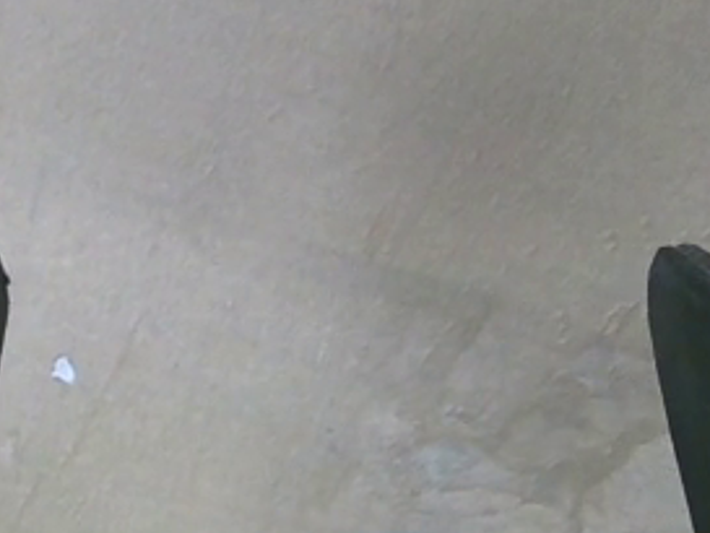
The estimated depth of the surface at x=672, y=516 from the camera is 9.1 in.
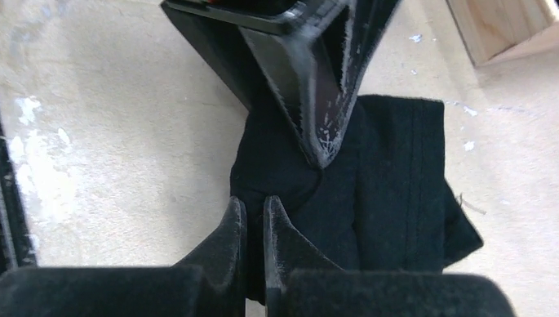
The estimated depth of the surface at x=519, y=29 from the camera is 7.6 in.
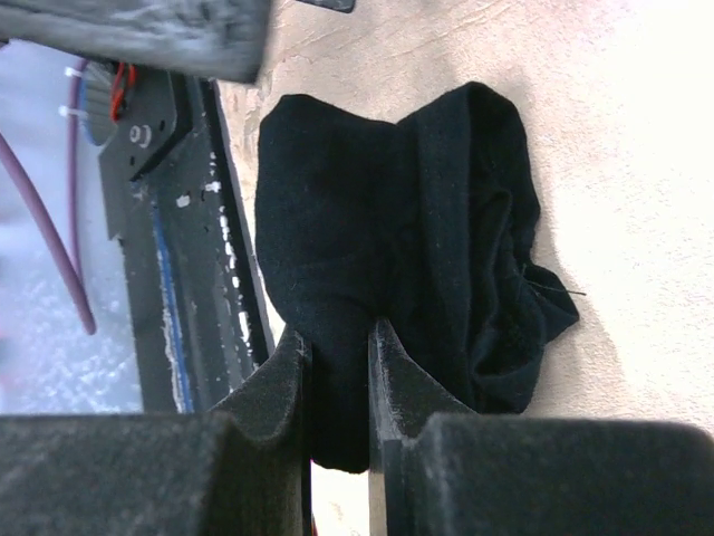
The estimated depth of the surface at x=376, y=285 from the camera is 5.0 in.
